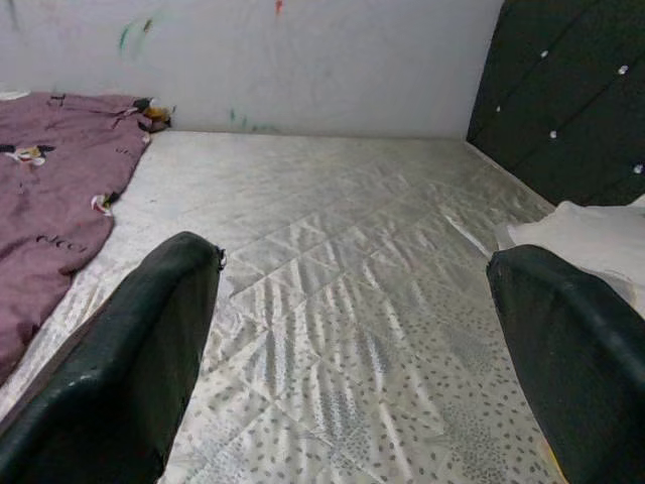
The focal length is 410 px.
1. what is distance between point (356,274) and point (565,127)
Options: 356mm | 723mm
723mm
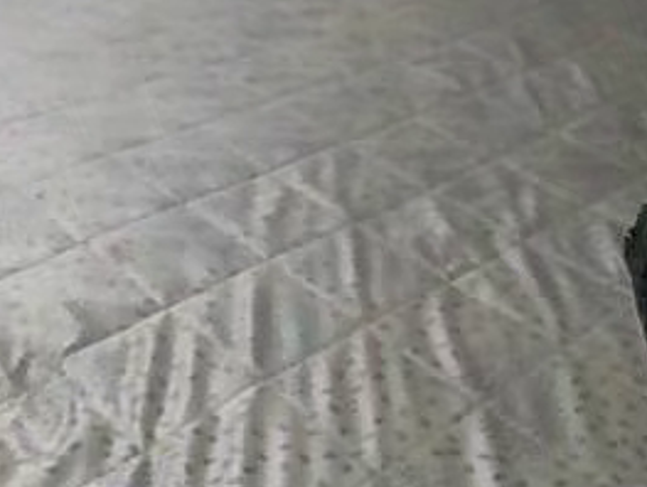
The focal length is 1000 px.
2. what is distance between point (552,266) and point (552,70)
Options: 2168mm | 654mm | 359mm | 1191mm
359mm
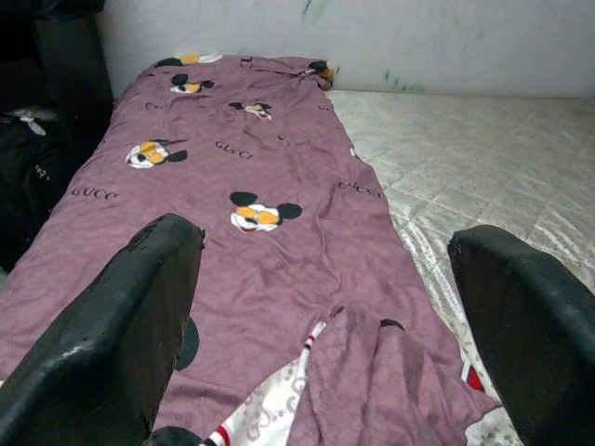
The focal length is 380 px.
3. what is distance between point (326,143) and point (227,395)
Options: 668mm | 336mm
668mm
